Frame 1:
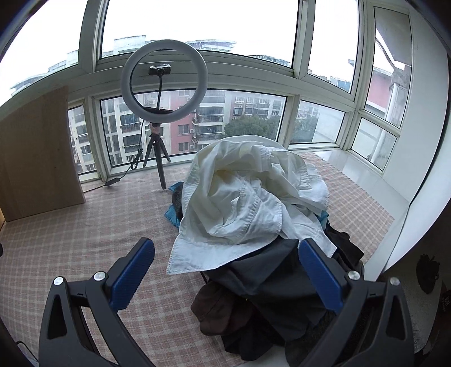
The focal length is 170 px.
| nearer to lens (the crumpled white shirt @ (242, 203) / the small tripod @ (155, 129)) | the crumpled white shirt |
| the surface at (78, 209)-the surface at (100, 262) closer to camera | the surface at (100, 262) |
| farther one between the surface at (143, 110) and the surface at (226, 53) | the surface at (226, 53) |
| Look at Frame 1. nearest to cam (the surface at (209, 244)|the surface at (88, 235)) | the surface at (209, 244) |
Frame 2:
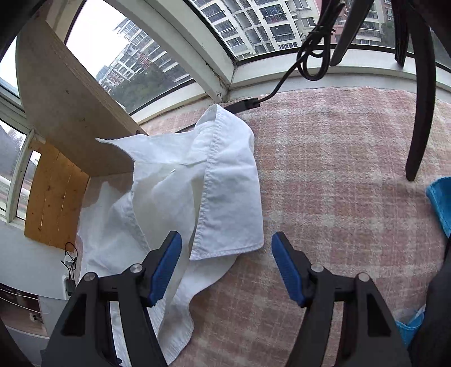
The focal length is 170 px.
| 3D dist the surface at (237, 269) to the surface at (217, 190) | 75 millimetres |
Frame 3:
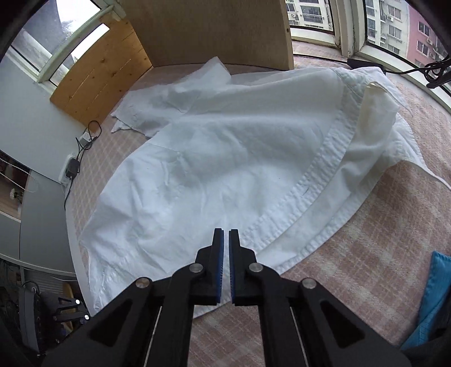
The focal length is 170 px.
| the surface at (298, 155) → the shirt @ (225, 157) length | 74 millimetres |
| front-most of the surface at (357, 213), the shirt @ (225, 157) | the surface at (357, 213) |
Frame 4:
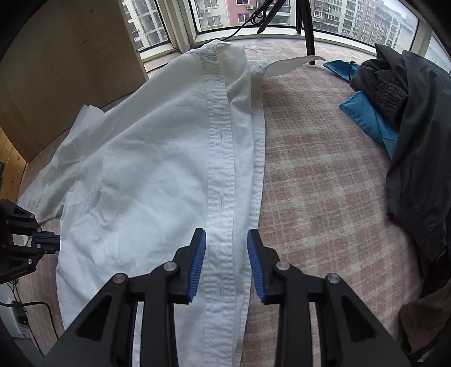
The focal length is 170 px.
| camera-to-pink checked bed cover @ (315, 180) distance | 144 millimetres |
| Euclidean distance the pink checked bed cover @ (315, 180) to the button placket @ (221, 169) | 87 millimetres |
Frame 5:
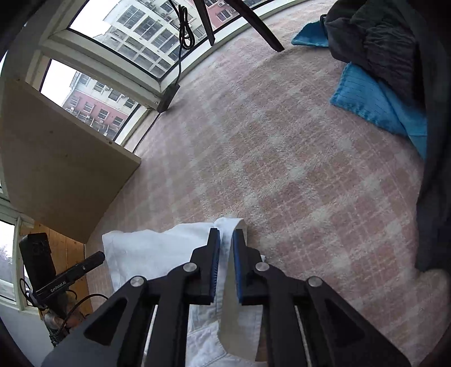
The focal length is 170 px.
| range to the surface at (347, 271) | 86 millimetres |
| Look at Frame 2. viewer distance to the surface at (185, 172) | 144 millimetres |
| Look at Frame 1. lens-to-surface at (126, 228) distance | 419 millimetres |
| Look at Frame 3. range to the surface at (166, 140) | 217 millimetres |
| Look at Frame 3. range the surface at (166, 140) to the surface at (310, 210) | 192 millimetres |
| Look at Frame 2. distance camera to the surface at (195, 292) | 142 millimetres |
